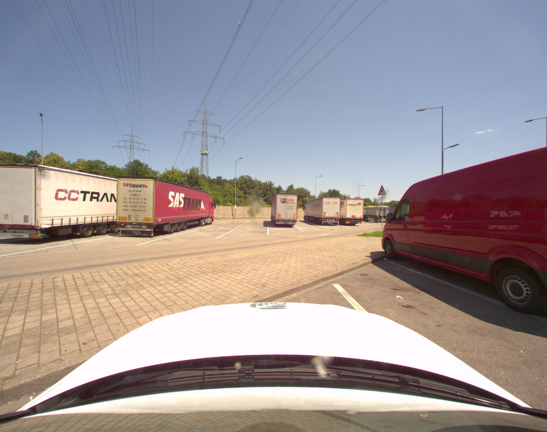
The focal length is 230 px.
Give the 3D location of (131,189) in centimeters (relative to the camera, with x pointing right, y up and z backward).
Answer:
(-937, 175, -1468)

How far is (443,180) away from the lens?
5.56 metres

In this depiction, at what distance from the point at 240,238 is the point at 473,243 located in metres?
12.8

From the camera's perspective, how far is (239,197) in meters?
53.2

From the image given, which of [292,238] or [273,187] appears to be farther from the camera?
[273,187]

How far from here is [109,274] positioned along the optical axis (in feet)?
17.0

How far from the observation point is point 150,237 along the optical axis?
15194 millimetres

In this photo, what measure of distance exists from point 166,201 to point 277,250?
36.6ft

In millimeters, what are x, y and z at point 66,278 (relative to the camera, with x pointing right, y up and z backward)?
(-4563, -1359, -4841)

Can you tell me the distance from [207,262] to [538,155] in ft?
23.4

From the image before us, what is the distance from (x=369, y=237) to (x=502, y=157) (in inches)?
426

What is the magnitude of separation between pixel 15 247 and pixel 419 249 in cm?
1689

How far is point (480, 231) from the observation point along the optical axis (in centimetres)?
439

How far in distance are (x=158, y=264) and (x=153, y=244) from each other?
7.16m

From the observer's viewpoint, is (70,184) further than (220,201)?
No

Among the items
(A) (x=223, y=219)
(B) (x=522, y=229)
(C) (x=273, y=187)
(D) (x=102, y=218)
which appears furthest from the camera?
(C) (x=273, y=187)

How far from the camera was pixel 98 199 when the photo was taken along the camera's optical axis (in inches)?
587

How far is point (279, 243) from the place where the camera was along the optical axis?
1213 cm

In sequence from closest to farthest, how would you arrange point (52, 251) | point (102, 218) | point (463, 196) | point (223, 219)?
point (463, 196), point (52, 251), point (102, 218), point (223, 219)

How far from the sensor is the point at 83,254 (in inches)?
353

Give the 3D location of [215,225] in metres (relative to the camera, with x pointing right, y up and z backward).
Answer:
(-7.23, -1.14, -28.02)

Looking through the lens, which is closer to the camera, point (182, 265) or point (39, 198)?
point (182, 265)

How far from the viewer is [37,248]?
10.3m
